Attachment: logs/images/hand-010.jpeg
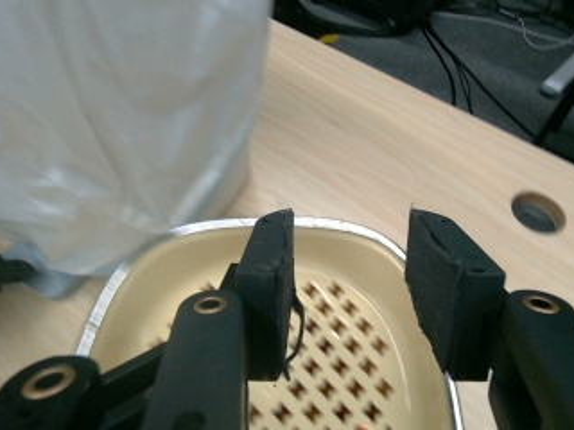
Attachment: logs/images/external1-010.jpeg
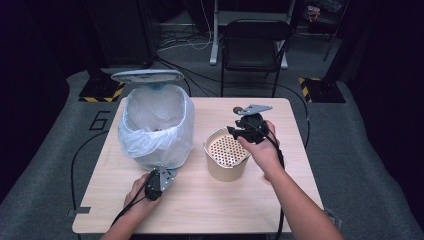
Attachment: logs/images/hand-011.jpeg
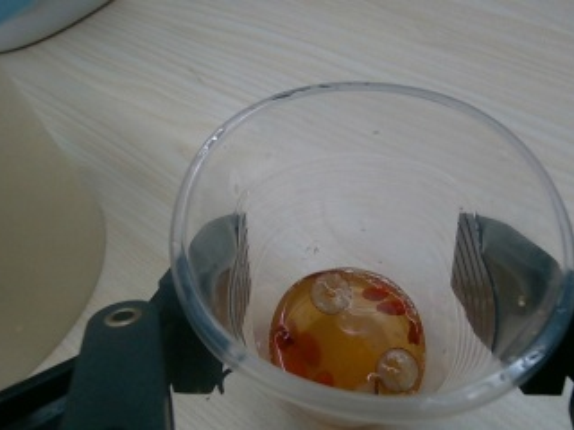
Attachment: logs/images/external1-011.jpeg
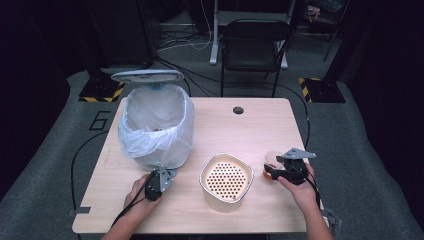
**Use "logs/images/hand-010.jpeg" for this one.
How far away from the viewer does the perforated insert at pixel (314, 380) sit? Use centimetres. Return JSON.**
{"result_cm": 25.9}

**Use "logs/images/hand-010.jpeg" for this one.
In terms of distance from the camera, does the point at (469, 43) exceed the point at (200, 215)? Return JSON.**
{"result": true}

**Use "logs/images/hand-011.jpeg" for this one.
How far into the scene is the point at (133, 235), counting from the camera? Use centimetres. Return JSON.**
{"result_cm": 19.5}

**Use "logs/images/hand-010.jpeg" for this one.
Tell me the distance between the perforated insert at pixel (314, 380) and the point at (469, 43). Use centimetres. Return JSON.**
{"result_cm": 177.7}

